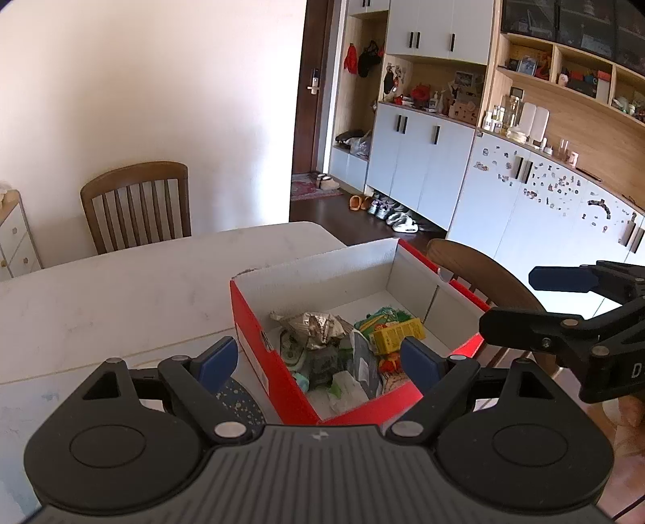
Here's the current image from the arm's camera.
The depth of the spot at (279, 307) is 41.8 cm.
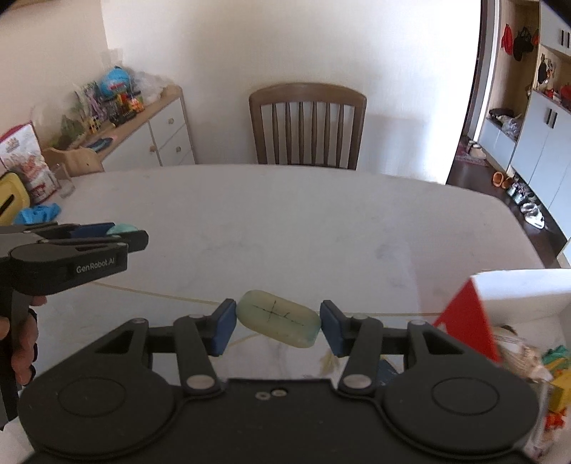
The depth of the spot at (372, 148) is 110.8 cm.
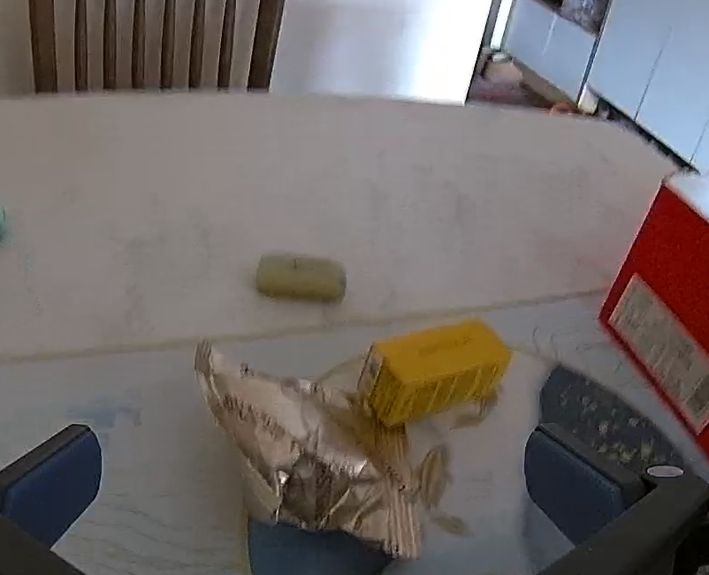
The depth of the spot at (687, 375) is 35.0 cm.
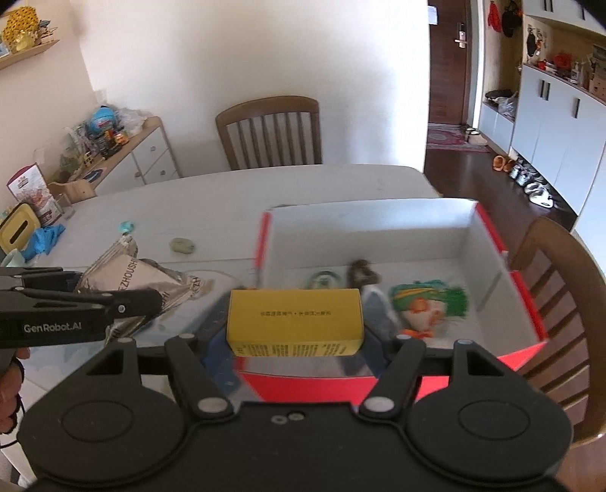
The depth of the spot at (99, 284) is 16.9 cm.
